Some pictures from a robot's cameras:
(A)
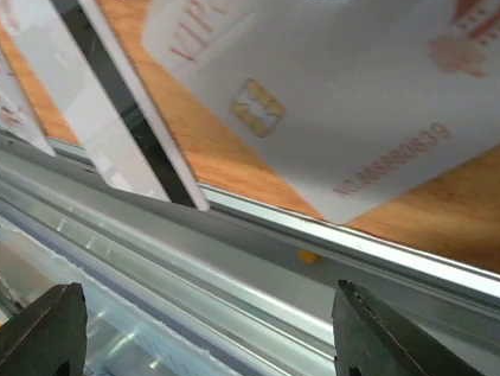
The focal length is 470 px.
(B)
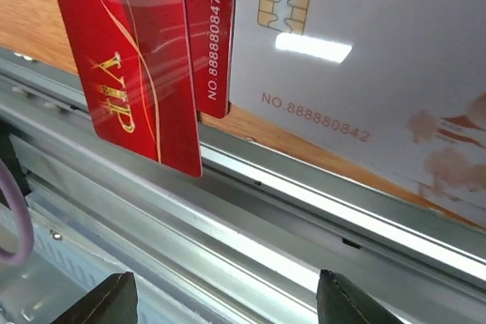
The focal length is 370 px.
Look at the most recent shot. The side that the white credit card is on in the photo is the right.
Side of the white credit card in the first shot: left.
